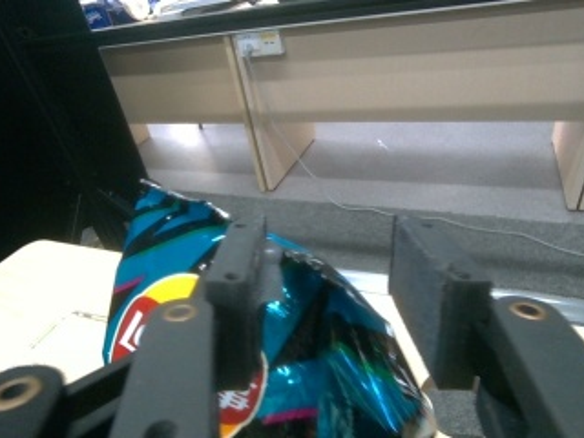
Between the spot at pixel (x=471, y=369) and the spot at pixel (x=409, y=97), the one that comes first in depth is the spot at pixel (x=471, y=369).
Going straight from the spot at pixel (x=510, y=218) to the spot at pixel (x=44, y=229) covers 1.61 metres.
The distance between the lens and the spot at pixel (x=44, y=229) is 1.35 metres.
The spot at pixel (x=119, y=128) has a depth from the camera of 1.20 metres.
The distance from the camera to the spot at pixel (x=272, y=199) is 1.73 metres.
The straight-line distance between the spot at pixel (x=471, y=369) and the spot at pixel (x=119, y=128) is 1.29 metres.
